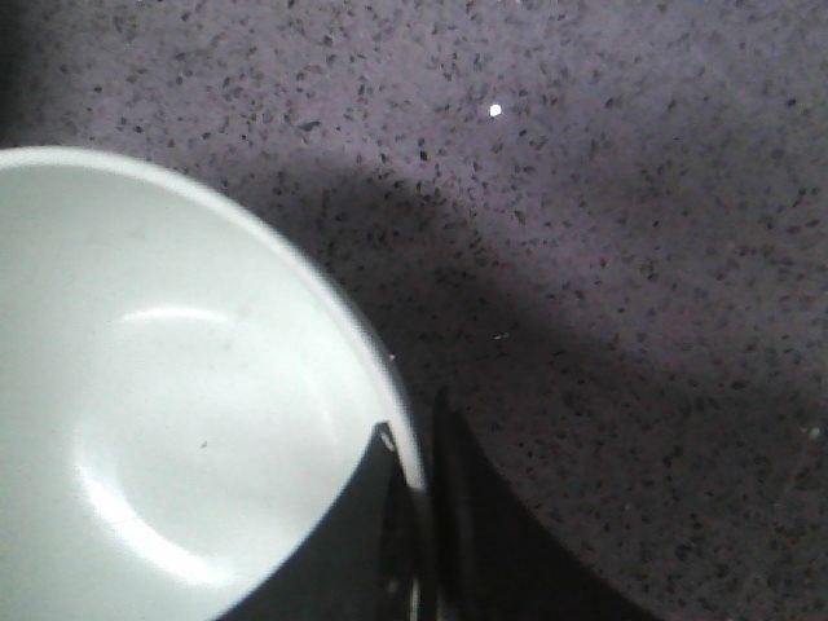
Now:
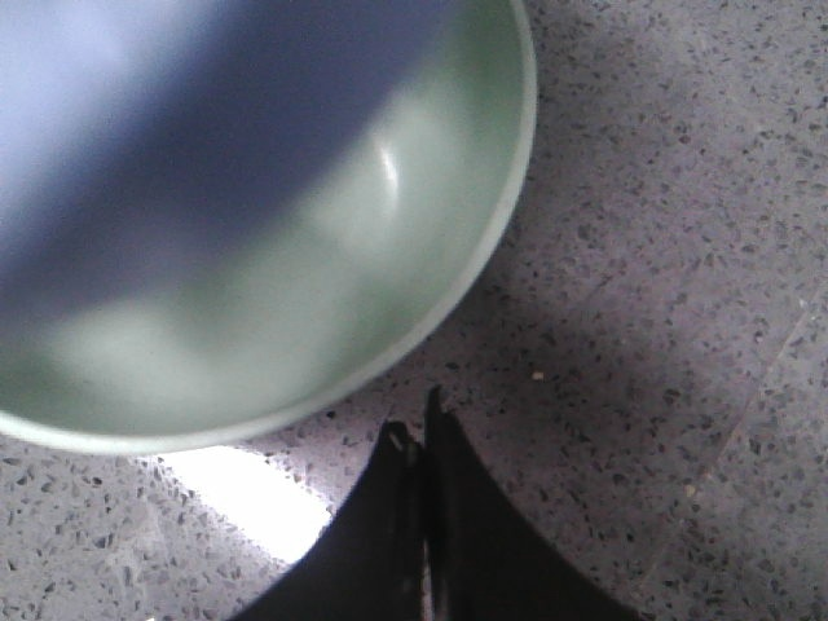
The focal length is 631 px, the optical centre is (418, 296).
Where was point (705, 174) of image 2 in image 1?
[679, 318]
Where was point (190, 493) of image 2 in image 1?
out of view
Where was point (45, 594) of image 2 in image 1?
out of view
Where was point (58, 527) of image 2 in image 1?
out of view
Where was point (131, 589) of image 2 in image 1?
out of view
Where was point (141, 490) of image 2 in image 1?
out of view
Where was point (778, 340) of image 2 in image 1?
[781, 482]
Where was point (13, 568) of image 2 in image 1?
out of view
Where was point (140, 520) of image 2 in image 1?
out of view
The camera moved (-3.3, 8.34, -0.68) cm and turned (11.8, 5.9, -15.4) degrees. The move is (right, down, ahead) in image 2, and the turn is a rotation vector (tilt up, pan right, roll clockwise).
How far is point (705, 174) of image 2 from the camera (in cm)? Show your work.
In image 1: (679, 318)
Lens distortion: small
With the camera's turn undone = (679, 318) rotated by (-11.8, -5.9, 15.4) degrees = (582, 508)
Shift in y = 508 - 174 = 334 px
Pixels from centre = 508 - 296 = 212 px
Depth = (focal length * move down - pixels from centre * move ahead) / shift = (631 * 8.34 - 212 * (-0.68)) / 334 = (5262.54 - (-144.16)) / 334 = 5406.7 / 334 = 16.2 cm
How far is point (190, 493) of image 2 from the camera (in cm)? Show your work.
In image 1: out of view, so can't triangulate
Estimated depth ≈ 14.6 cm
